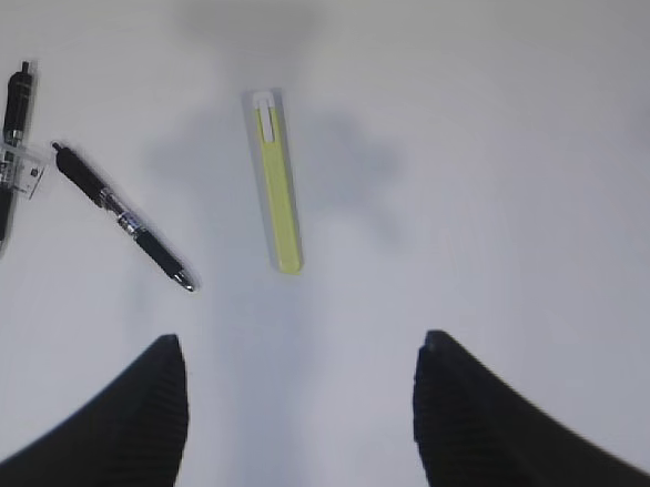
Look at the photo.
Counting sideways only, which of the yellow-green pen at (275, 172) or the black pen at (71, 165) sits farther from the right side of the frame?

the black pen

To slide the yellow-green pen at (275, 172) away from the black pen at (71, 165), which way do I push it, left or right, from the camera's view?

right

